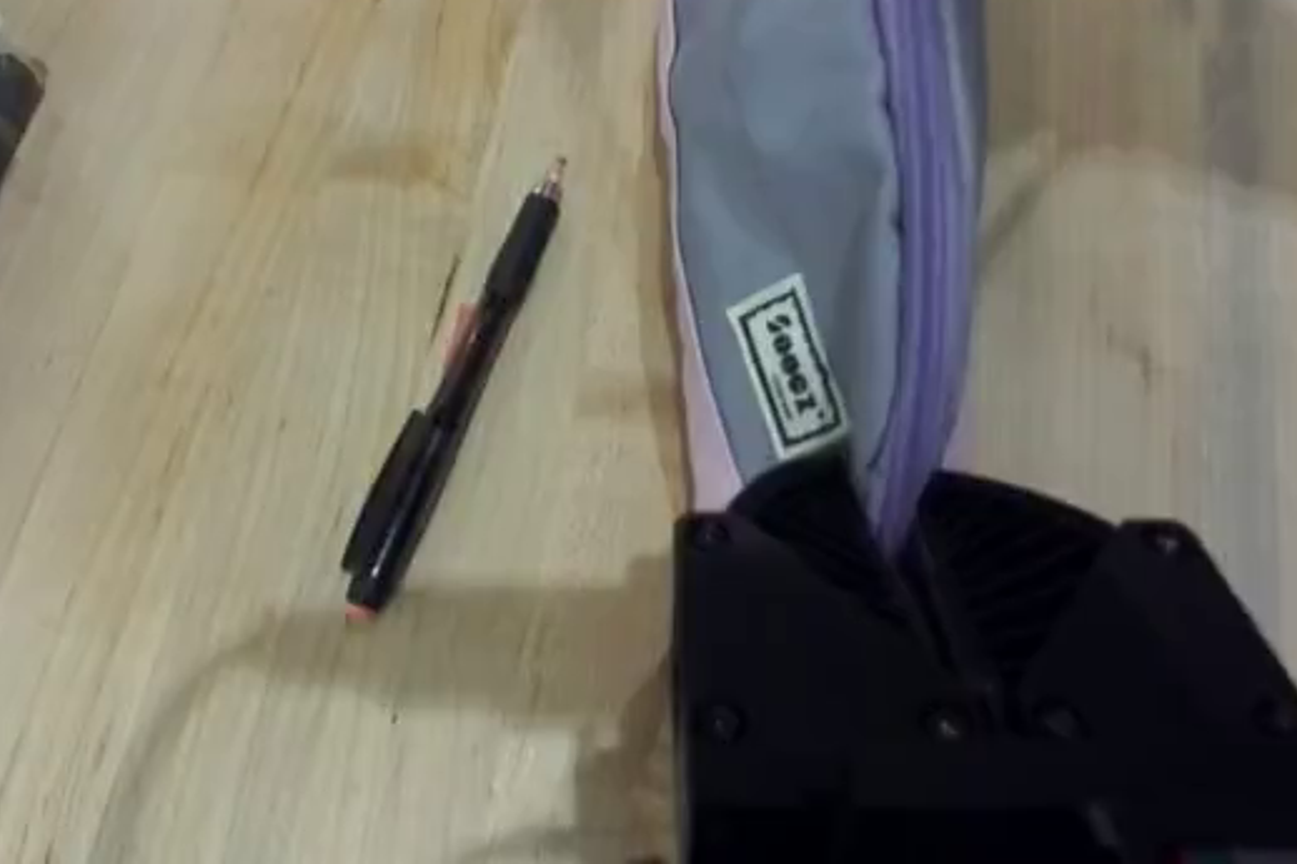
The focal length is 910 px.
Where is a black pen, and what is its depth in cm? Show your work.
Position in the image: (446, 406)
Edge pixels: (353, 603), (562, 162)
Size in the image = sqrt((562 - 353)^2 + (603 - 162)^2) = 488 px
Physical size: about 14.5 cm
Distance = focal length * physical size / size in the image = 910 * 14.5 / 488 = 27.0 cm
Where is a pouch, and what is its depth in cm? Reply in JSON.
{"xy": [804, 239], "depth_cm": 19.9}
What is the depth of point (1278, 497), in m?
0.26
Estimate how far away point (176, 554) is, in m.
0.24
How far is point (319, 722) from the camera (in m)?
0.23
